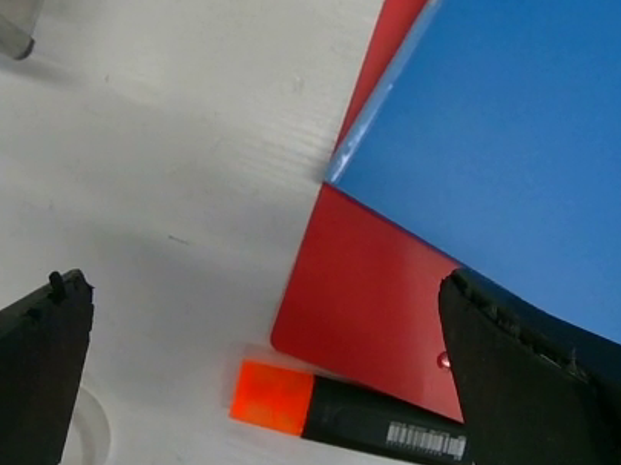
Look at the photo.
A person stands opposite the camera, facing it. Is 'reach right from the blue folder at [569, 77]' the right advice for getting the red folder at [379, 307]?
yes
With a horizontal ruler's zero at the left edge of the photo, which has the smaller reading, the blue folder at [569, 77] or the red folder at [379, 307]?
the red folder
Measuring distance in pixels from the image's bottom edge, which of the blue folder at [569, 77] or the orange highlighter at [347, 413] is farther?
the blue folder
